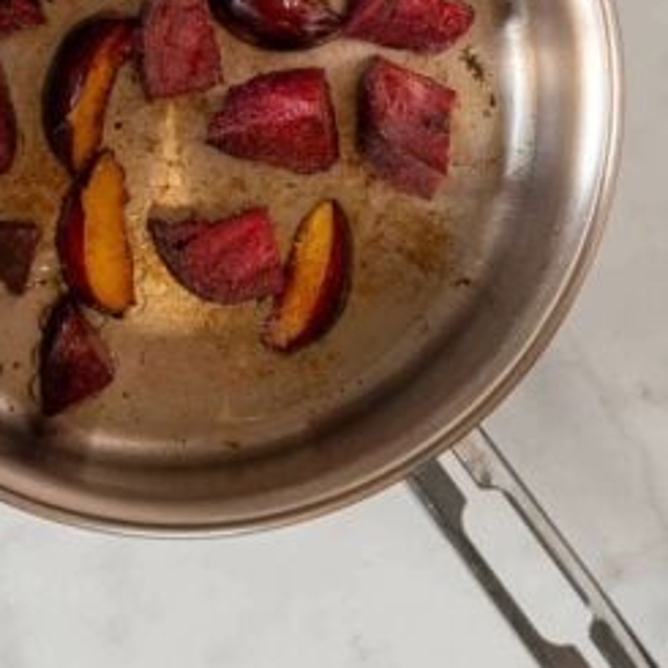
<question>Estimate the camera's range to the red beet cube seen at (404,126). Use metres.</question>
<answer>0.803 metres.</answer>
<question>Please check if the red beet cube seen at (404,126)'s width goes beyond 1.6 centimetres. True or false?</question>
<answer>True.</answer>
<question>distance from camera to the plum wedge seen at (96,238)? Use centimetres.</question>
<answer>79.0 centimetres.</answer>
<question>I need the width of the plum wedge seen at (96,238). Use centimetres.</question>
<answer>2.0 centimetres.</answer>
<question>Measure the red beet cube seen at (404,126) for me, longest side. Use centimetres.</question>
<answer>4.3 centimetres.</answer>
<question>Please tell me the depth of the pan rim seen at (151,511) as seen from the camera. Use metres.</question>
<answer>0.767 metres.</answer>
